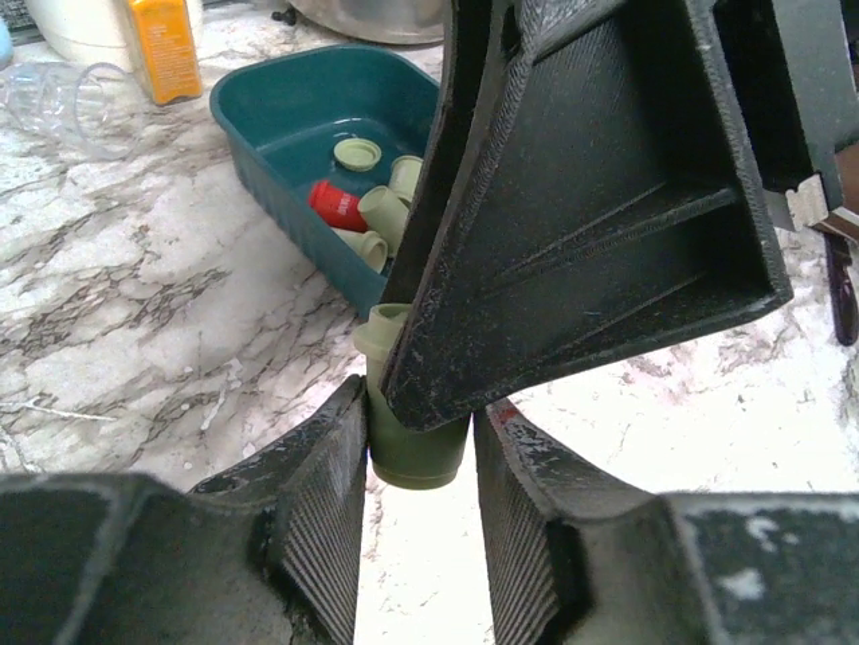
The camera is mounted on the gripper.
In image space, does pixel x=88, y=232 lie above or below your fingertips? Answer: Above
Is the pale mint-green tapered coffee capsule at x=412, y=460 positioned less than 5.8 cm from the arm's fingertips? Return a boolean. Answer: True
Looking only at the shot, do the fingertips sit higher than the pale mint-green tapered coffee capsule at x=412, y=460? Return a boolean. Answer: True
